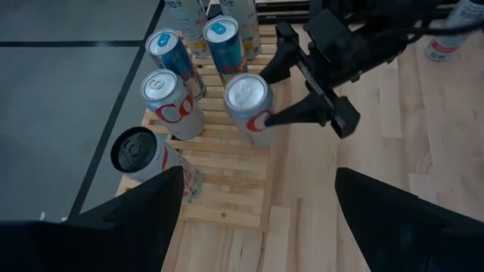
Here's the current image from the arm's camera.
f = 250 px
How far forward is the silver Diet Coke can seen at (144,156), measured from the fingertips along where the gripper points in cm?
14 cm

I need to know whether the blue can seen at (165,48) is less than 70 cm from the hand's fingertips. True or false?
true

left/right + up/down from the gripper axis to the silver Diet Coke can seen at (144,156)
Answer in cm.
left 12 cm and down 5 cm

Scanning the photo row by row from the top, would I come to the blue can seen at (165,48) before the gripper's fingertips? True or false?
true

